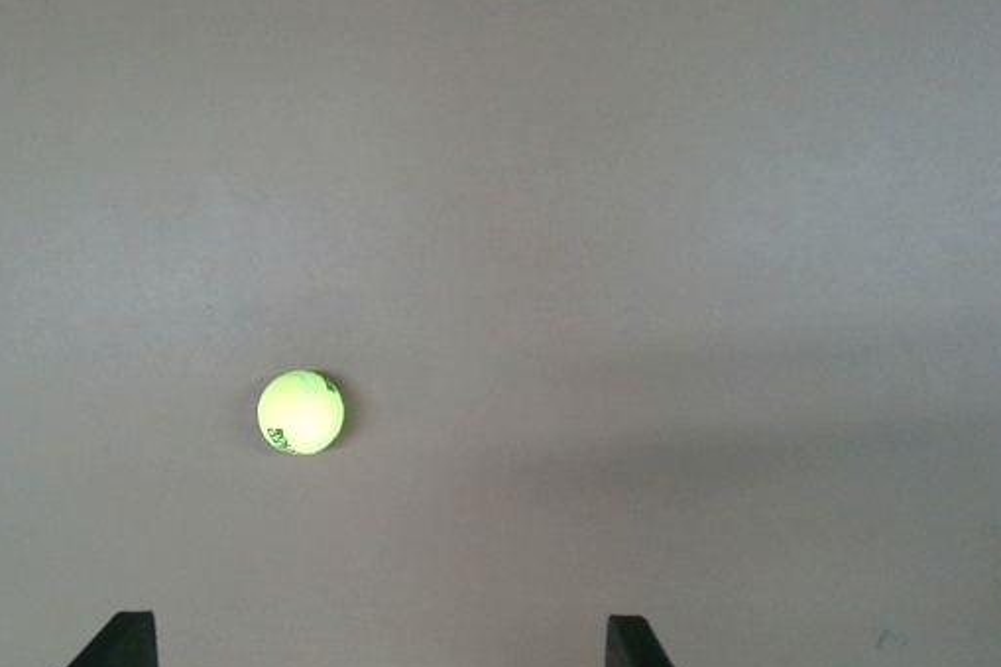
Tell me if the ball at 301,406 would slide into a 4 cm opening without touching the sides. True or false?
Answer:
False.
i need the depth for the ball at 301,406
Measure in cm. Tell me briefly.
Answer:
The ball at 301,406 is at a depth of 59.6 cm.
